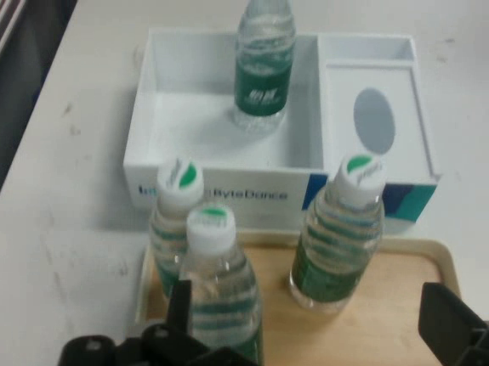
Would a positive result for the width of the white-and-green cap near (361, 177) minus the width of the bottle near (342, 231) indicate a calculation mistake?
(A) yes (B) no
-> A
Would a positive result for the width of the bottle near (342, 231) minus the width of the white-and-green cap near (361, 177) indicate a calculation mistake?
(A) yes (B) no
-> B
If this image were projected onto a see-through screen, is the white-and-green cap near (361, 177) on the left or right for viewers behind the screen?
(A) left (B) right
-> A
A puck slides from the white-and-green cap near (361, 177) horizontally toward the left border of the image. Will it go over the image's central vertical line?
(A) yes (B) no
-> A
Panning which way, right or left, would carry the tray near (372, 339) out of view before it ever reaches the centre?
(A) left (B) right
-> A
